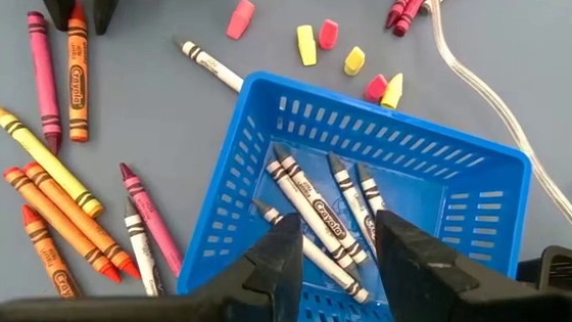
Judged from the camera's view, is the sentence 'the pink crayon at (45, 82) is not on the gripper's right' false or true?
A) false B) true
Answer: B) true
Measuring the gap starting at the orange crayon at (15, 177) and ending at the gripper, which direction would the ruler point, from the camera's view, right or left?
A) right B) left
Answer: A) right
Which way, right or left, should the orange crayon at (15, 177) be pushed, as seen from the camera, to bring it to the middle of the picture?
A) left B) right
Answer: B) right
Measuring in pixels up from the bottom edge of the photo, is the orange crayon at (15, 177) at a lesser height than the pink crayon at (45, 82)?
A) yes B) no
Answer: A) yes
